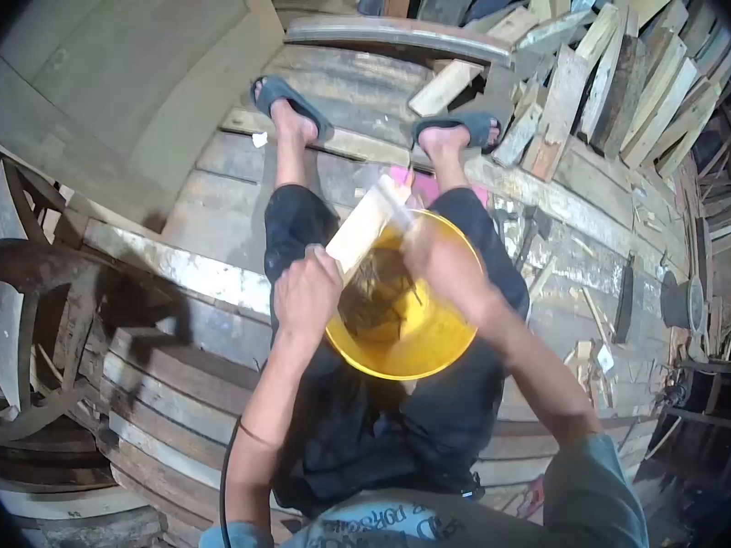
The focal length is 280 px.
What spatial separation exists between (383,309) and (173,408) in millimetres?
552

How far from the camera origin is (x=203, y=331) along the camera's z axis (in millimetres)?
605

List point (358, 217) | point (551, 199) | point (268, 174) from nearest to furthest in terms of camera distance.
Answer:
point (358, 217)
point (268, 174)
point (551, 199)

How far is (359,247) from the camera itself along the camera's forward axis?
376mm

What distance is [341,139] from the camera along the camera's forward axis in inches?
27.43

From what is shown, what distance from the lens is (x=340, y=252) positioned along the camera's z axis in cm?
37.2

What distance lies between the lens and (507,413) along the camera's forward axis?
636mm

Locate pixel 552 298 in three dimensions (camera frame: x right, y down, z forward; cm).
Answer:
(56.3, 7.6, 70.9)

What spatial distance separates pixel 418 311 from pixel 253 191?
0.512 metres

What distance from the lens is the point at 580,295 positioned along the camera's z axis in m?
0.718

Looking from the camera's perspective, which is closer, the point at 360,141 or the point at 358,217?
the point at 358,217

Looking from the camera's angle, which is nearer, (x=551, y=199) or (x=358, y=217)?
(x=358, y=217)

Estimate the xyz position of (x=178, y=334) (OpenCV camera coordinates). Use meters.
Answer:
(-0.477, 0.154, 0.589)

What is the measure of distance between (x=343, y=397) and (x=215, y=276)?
434mm

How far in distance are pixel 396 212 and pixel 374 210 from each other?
0.110 ft

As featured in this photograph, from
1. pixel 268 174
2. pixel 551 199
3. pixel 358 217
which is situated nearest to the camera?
pixel 358 217

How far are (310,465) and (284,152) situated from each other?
619 millimetres

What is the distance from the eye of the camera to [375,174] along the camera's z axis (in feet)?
2.281

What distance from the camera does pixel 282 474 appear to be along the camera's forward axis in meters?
0.336

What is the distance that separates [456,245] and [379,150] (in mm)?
474

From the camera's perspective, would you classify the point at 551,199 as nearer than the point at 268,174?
No

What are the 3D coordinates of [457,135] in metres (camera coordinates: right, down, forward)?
(0.229, -0.347, 0.614)

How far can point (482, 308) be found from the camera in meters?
0.301
